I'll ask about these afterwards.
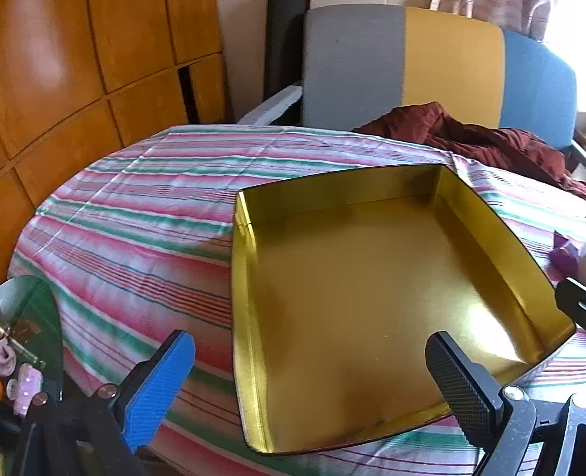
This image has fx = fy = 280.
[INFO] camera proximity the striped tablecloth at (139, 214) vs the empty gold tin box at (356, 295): The empty gold tin box.
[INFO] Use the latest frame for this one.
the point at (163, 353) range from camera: 87 mm.
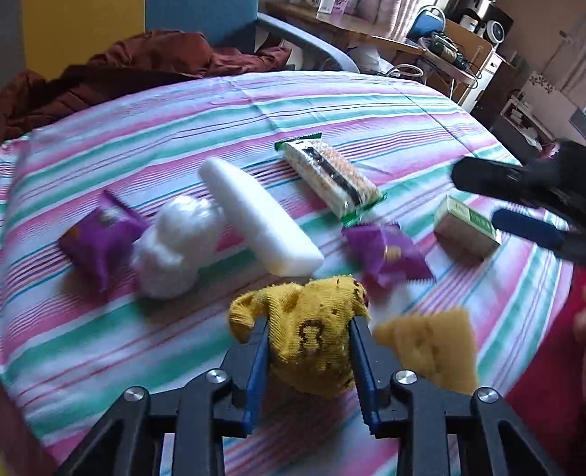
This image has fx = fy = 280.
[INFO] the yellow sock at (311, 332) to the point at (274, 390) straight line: 61 mm.
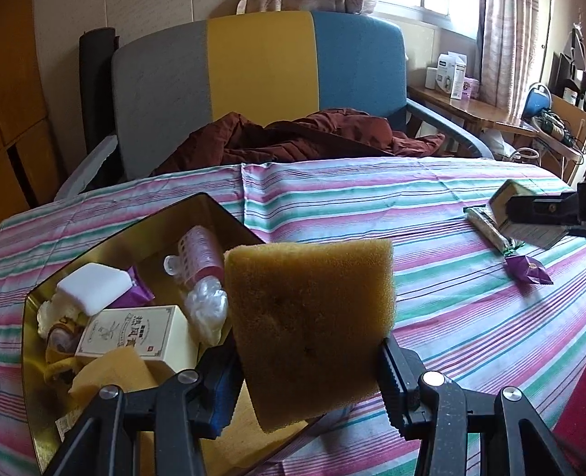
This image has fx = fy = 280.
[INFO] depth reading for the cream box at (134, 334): 178 mm.
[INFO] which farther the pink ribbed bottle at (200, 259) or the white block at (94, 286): The pink ribbed bottle.
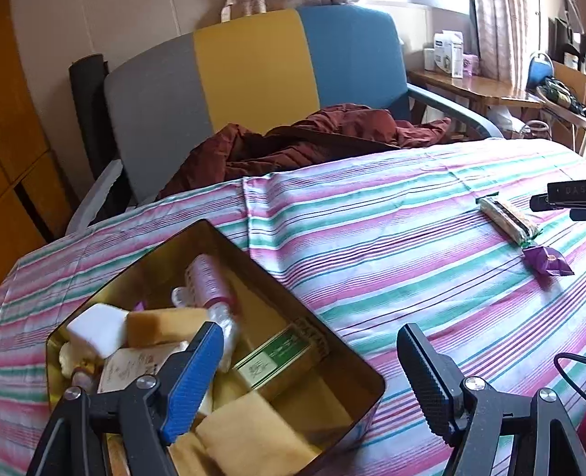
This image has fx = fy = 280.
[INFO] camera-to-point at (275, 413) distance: 164 mm.
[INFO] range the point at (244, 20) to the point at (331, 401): 1062 mm.
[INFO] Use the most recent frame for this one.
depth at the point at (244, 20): 740 mm.
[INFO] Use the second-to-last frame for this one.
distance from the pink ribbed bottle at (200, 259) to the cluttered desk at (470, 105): 1336 mm.
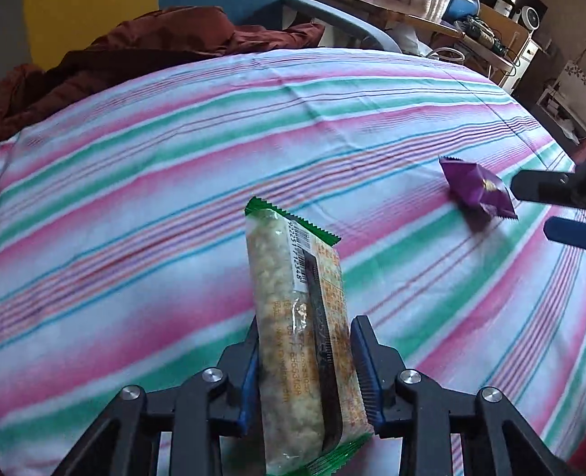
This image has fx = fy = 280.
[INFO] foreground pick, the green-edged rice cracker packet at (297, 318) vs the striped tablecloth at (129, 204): The green-edged rice cracker packet.
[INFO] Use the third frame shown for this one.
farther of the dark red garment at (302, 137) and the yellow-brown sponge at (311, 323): The dark red garment.
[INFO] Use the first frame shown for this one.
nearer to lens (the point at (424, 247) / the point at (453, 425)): The point at (453, 425).
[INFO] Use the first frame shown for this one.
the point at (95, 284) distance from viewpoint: 299 mm.
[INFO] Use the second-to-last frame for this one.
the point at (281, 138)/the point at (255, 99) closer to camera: The point at (281, 138).
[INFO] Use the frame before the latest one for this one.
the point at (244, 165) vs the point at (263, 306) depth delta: 289 mm.
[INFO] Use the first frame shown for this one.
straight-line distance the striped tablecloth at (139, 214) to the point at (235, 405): 342 mm.
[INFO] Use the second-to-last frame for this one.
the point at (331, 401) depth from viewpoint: 198 mm.
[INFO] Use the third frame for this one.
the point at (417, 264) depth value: 302 mm.
